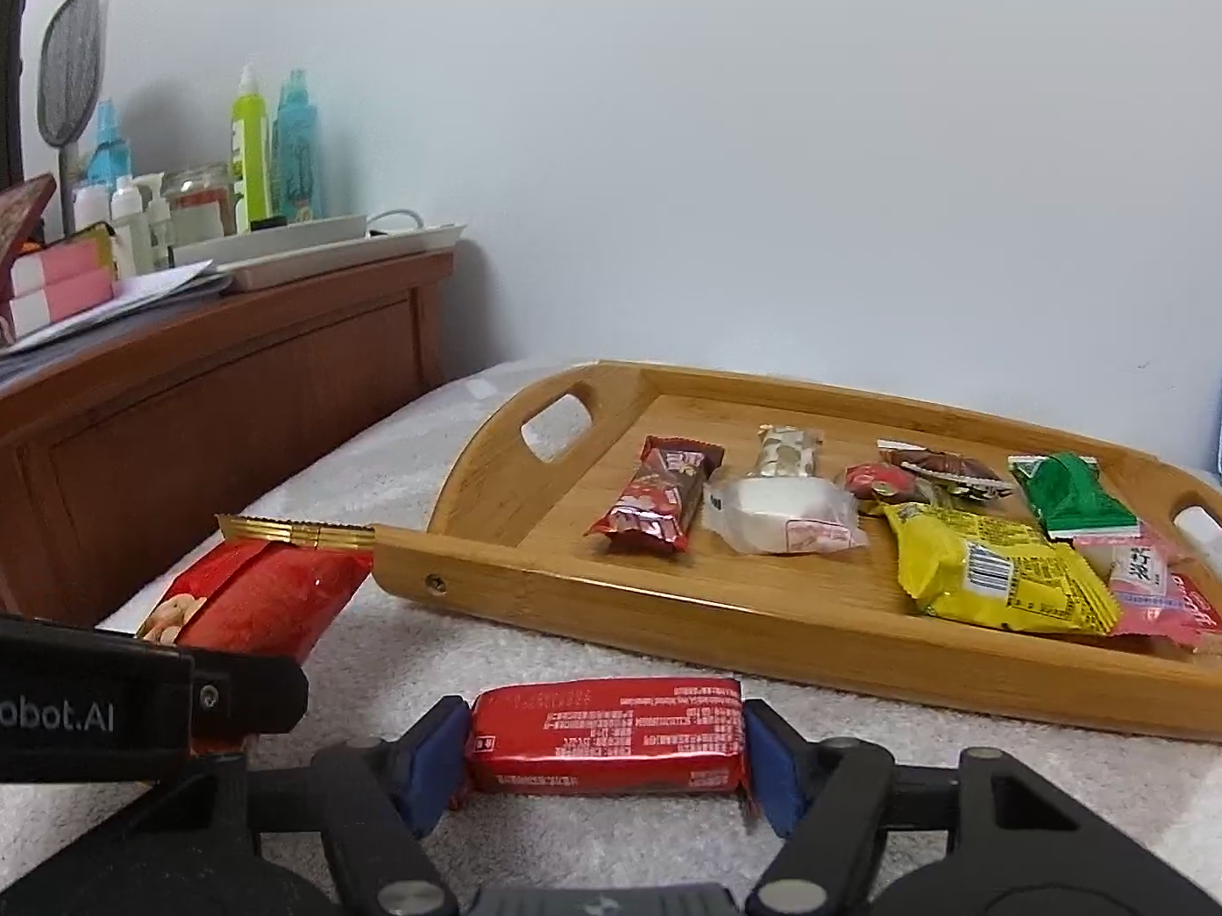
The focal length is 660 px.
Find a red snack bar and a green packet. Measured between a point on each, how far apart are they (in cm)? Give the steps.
Red snack bar: at (594, 735), depth ≈ 13.4 cm
Green packet: at (1067, 498), depth ≈ 23.6 cm
Difference in the image plane ≈ 21.5 cm
Depth difference = 23.6 - 13.4 = 10.2 cm
Straight-line distance = √(difference in the image plane² + depth difference²) = √(21.5² + 10.2²) = 23.8 cm
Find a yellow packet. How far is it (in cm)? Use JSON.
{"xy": [964, 565], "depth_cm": 19.2}
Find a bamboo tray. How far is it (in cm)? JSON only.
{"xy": [502, 550], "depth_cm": 20.3}
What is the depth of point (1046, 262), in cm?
46.2
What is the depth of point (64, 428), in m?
0.240
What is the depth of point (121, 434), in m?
0.278
